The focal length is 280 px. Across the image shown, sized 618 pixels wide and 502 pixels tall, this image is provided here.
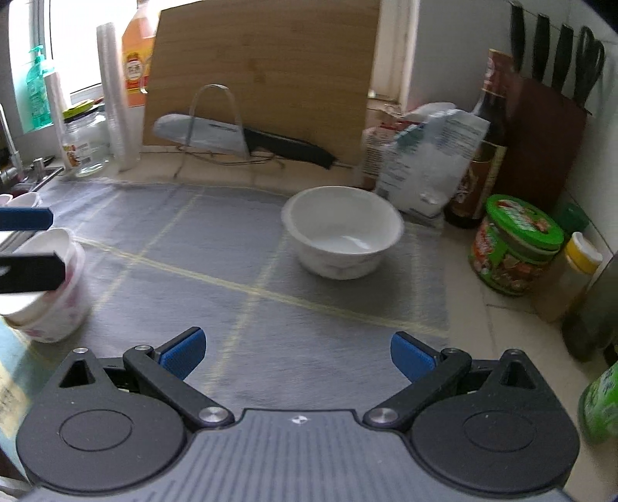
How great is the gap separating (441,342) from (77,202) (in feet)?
1.84

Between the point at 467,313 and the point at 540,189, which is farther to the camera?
the point at 540,189

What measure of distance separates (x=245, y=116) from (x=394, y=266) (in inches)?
11.10

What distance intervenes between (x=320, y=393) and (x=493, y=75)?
38.8 cm

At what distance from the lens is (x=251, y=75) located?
1.100 feet

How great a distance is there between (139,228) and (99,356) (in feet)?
0.62

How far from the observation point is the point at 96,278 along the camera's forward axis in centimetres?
26.8

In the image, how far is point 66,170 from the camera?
508 millimetres

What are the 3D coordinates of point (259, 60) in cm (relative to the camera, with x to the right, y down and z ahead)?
(-5.6, -28.4, 32.5)

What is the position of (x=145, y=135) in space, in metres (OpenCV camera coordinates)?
(-0.266, -0.221, 0.406)

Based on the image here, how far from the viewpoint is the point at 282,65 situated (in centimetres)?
32.3

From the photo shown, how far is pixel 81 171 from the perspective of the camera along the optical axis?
18.20 inches

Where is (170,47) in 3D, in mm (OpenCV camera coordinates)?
(-211, -353, 333)

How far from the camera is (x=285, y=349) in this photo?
0.22m

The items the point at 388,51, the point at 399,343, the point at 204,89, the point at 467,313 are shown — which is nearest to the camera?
the point at 399,343

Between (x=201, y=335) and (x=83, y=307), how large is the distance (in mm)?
189

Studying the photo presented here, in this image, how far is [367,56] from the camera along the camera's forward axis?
295 mm

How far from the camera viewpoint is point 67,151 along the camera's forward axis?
42.4 cm

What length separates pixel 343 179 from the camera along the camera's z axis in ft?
1.42

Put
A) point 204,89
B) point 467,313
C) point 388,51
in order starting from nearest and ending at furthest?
point 467,313 < point 204,89 < point 388,51

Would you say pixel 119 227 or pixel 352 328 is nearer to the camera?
pixel 352 328

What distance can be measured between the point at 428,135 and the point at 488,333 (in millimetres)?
239

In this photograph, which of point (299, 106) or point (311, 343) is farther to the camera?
point (299, 106)
